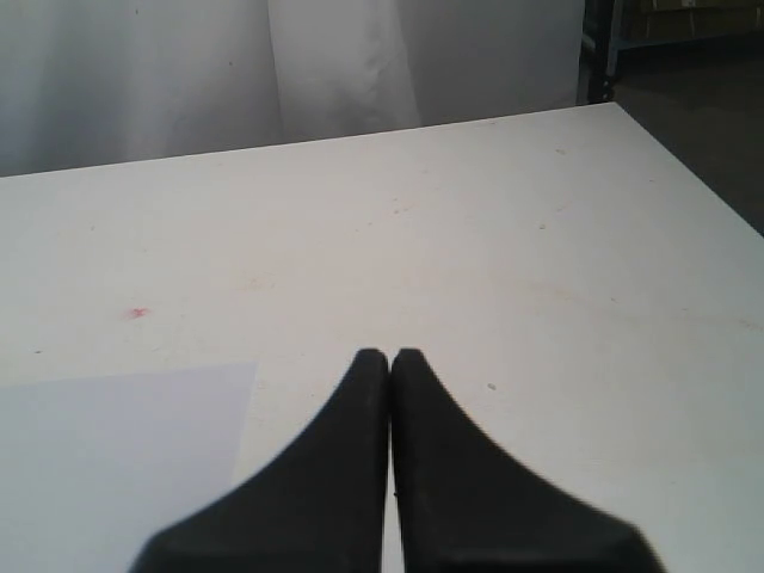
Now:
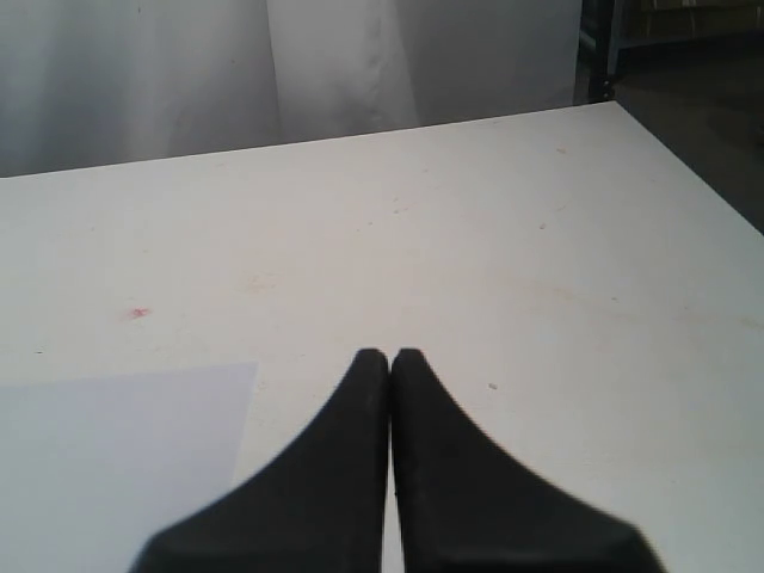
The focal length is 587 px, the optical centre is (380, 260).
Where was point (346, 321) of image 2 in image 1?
[345, 321]
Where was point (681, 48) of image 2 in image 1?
[680, 50]
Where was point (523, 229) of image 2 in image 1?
[523, 230]
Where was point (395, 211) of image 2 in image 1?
[395, 212]
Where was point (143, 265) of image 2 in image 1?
[142, 265]
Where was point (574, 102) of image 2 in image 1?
[576, 103]
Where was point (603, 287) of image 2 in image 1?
[603, 287]
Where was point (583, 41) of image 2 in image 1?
[584, 43]
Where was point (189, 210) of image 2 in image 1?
[188, 210]
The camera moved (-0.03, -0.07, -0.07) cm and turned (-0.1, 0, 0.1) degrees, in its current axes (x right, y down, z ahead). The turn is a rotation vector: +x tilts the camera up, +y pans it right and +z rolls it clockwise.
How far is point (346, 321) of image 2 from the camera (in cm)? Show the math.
Same point in image 1: (345, 321)
Lens distortion: small
Corrected for the turn = (345, 321) rotated by (0.1, 0, -0.1) degrees = (345, 320)
Disparity in x = 345 − 346 = -1 px, too small to triangulate
Depth ≈ 40.9 cm
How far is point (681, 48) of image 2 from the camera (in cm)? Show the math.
Same point in image 1: (680, 50)
Lens distortion: small
Corrected for the turn = (680, 50) rotated by (0.1, 0, -0.1) degrees = (680, 48)
Disparity in x = 680 − 681 = -1 px, too small to triangulate
Depth ≈ 271.2 cm
